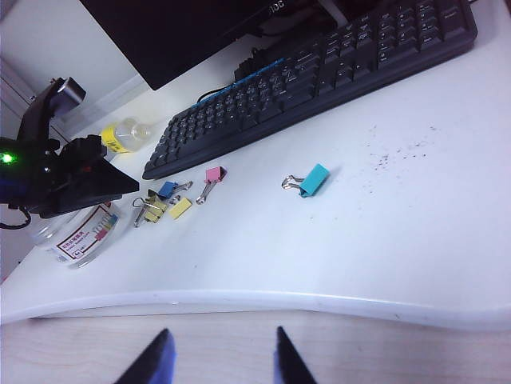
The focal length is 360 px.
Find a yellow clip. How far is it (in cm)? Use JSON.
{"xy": [176, 211], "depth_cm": 40.6}
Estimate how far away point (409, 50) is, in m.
0.325
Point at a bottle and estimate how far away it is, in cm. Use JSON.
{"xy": [124, 136], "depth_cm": 71.3}
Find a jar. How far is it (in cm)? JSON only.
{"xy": [75, 235], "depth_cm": 43.3}
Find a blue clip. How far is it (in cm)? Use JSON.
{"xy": [309, 184], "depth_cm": 28.3}
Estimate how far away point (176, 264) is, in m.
0.332
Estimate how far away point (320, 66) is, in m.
0.410
